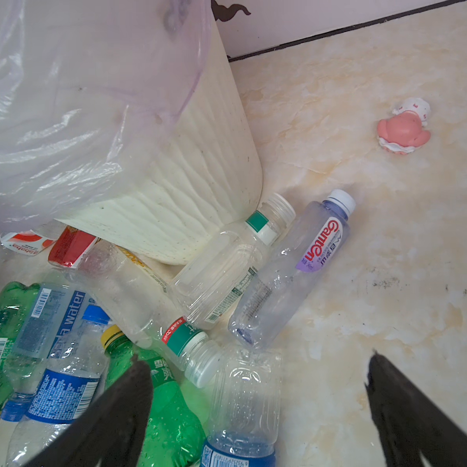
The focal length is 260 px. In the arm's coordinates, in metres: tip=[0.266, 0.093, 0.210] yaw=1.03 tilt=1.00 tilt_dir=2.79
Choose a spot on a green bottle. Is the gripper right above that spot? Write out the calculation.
Green bottle: pixel (13, 304)
Going straight down, the gripper lands at: (319, 379)
Error right in the image ≈ -0.392 m
Error up in the image ≈ 0.080 m
Image right, in the arm's axes = (cos(yaw), sin(yaw)) = (cos(1.03), sin(1.03)) = (0.515, 0.857)
Image up, in the arm's axes = (-sin(yaw), cos(yaw)) = (-0.857, 0.515)
Move = error right × image right + error up × image up = -0.392 × (0.515, 0.857) + 0.080 × (-0.857, 0.515) = (-0.270, -0.295) m
Target = tip + move = (0.266, 0.093) + (-0.270, -0.295) = (-0.004, -0.202) m
Distance to move = √((-0.270)² + (-0.295)²) = 0.400 m
Lined up (within 0.02 m)? 0.400 ≥ 0.02, so no
